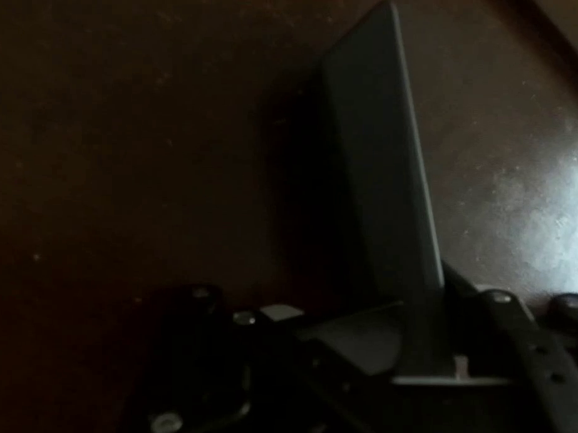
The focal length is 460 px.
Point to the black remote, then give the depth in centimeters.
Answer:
(384, 183), 14.6 centimeters

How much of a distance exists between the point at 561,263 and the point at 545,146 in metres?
0.064

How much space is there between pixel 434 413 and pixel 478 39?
0.667 feet

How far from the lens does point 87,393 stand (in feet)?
0.421

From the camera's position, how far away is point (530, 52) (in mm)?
244

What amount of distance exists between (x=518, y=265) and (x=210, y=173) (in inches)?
6.31

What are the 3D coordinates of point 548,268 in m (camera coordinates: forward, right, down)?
(0.232, 0.135, 0.027)

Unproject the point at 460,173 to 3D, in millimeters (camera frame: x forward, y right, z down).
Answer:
(208, 79, -20)

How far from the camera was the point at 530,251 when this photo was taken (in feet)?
0.742

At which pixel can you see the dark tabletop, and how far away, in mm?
[99, 151], 136 mm

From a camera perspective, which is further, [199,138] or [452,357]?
[199,138]

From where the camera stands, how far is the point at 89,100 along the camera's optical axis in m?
0.136

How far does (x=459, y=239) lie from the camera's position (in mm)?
203

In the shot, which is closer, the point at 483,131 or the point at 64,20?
the point at 64,20

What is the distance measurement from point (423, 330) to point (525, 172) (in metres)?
0.165

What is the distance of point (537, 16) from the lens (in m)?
0.244

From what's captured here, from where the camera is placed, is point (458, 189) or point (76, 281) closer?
point (76, 281)

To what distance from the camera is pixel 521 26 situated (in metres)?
0.242

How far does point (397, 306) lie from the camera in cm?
12.2
